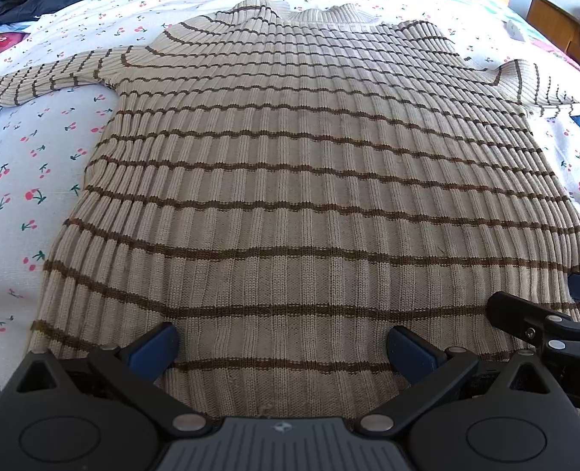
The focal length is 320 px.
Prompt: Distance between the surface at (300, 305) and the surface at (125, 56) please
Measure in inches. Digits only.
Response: 11.6

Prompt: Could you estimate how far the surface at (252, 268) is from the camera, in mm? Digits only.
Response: 139

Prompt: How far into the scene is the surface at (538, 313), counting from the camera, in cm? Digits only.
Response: 10.8

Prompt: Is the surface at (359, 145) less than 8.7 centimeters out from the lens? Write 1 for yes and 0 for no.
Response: 0

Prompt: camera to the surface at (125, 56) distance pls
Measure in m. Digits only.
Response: 0.252

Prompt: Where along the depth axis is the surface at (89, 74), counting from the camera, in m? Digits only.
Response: 0.228

